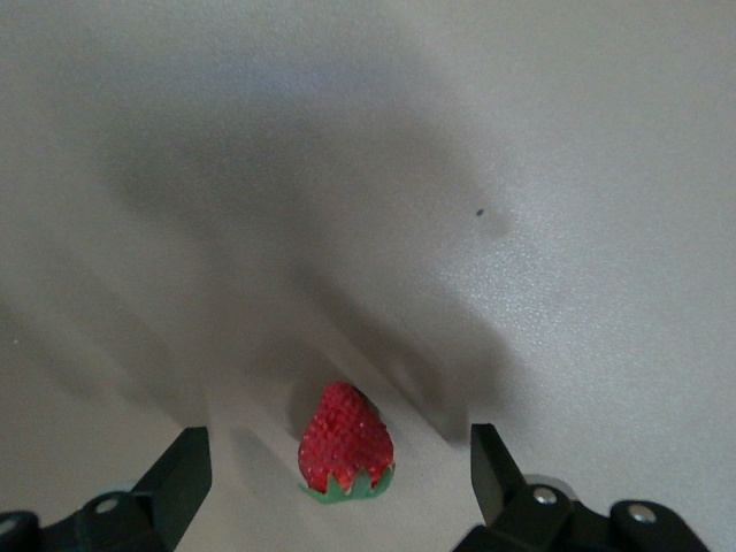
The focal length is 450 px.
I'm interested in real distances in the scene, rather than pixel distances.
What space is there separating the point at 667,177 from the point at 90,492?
23.0cm

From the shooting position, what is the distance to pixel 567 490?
0.16m

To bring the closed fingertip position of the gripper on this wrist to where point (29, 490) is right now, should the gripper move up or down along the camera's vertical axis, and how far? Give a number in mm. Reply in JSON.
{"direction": "down", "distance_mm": 21}

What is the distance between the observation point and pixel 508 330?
0.15m

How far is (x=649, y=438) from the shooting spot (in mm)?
152

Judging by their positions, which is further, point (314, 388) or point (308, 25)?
point (314, 388)

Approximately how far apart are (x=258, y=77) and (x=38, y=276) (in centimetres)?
10.2

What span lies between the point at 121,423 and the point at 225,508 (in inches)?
1.96

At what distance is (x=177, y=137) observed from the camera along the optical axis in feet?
0.46

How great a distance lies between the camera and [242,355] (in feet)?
0.51

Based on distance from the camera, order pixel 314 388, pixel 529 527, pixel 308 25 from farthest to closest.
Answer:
pixel 314 388 → pixel 308 25 → pixel 529 527

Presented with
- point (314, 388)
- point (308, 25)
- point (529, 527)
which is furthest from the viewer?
point (314, 388)

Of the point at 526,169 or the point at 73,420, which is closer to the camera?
the point at 526,169

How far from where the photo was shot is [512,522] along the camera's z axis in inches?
3.82

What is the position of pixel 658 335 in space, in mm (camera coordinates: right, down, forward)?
(94, 19, 144)

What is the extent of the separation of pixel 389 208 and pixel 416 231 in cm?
1.1

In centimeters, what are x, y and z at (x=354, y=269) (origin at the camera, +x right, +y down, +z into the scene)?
(-0.5, -0.3, 14.6)

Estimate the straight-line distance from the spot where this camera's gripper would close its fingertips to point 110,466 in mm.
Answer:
87

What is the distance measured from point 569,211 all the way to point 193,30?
0.13 metres

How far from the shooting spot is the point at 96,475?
0.545 feet

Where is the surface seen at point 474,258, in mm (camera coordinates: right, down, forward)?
(33, -6, 143)

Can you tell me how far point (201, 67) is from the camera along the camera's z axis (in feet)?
0.45

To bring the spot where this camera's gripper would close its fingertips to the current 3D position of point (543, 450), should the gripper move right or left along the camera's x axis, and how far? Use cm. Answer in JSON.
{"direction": "right", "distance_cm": 7.1}

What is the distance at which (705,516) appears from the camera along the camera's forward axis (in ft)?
0.51

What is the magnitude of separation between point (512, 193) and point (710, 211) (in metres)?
0.06

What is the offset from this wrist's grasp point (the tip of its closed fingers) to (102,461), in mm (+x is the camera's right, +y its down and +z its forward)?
(-89, 9, 1)

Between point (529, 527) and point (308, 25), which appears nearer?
point (529, 527)
